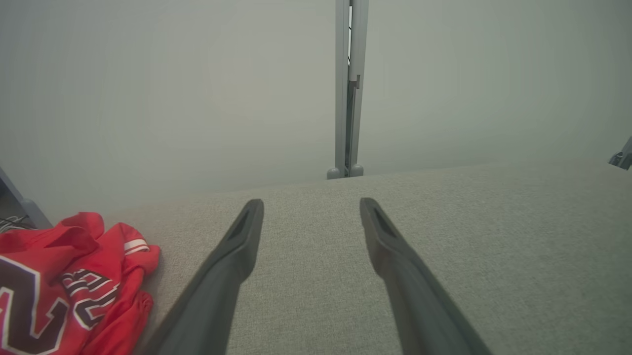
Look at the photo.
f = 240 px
Using depth, how far is the spot at (427, 125) from the spot at (201, 192)? I need it in inches. Tell me briefly.
Around 28.2 inches.
Guess how far the spot at (153, 185) is from the lens. I need it in inches. Tell me briefly.
28.4 inches from the camera.
Is the spot at (547, 180) less than 41 inches out from the lens?
Yes
Need depth of the spot at (452, 331) from the camera. I need it in inches. Tell me briefly.
I'd say 2.1 inches.
How far is the spot at (201, 192) from me, looking through this camera? I need it in inches. Tell me briefly.
About 29.4 inches from the camera.
Work out how far the spot at (424, 126) is from the spot at (153, 185). I need it in inches. Tell me briefly.
About 32.6 inches.
